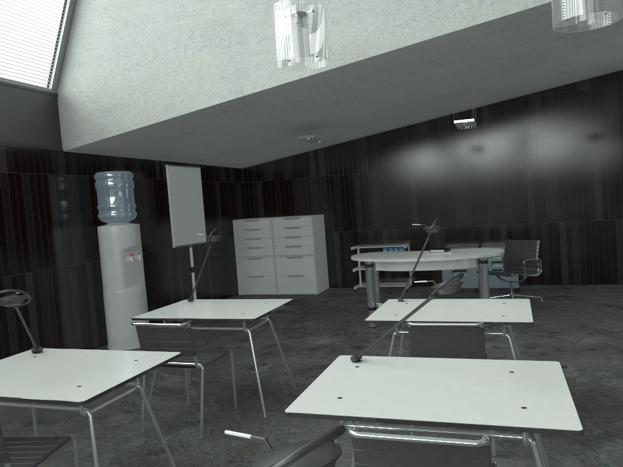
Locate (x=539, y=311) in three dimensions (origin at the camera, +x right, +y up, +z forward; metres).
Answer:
(2.52, -0.86, 6.33)

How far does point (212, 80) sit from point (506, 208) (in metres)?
4.86

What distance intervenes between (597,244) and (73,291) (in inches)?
259

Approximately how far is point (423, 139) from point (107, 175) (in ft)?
15.3

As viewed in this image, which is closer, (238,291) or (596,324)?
(596,324)

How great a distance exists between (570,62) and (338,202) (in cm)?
378

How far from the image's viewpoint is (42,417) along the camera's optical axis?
3.89 meters

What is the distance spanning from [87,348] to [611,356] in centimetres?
473

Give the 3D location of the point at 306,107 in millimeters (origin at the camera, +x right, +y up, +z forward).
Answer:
(-49, 1285, 5793)

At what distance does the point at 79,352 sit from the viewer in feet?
9.47

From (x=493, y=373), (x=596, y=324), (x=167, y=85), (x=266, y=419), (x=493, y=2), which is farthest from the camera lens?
(x=596, y=324)

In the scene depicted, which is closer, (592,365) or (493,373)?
(493,373)

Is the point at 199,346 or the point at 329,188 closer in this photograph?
the point at 199,346

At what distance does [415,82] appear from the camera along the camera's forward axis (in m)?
5.70

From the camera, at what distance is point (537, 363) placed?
2.25 meters

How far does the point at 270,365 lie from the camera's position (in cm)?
481

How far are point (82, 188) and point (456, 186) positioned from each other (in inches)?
200

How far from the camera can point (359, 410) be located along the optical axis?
1.87 m

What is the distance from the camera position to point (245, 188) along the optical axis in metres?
9.30

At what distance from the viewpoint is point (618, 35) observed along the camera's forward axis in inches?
219

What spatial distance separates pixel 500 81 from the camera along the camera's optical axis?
6.57 metres

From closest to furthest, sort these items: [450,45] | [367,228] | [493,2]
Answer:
[493,2] → [450,45] → [367,228]

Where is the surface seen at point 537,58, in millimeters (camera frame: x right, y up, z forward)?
(2305, 1781, 5824)
